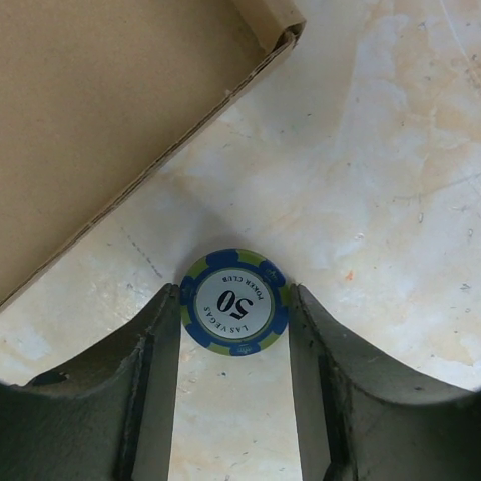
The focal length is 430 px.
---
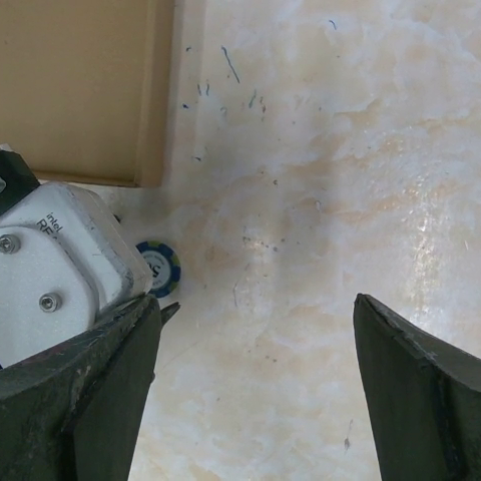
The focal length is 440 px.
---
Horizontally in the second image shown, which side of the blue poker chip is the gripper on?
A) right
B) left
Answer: A
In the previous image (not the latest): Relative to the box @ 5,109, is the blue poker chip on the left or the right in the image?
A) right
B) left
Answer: A
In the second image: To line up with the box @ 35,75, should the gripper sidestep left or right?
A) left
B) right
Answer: A
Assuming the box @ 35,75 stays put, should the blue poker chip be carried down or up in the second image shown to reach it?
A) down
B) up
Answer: B
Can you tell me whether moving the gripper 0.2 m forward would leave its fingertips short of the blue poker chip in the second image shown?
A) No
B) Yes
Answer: A
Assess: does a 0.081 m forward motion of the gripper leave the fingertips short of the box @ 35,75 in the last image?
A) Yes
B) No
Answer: A
